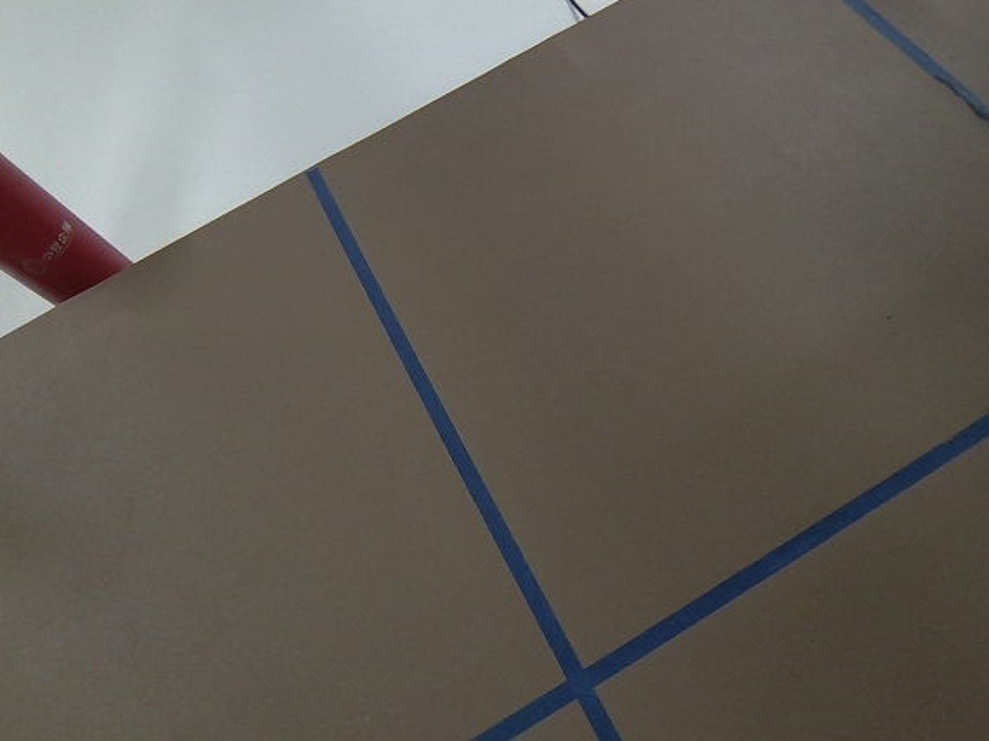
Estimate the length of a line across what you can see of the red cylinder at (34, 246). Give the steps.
Real span: about 6.1 cm
Opposite edges: (11, 275), (66, 208)
Span in the image = sqrt((66 - 11)^2 + (275 - 208)^2) = 87 px
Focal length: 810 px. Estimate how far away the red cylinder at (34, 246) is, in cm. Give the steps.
Distance = focal length * real span / span in the image = 810 * 6.1 / 87 = 56.8 cm
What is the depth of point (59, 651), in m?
0.463
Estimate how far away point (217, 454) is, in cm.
50.3
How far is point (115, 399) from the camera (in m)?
0.533
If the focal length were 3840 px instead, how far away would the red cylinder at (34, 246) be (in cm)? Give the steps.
Distance = focal length * real span / span in the image = 3840 * 6.1 / 87 = 269.2 cm
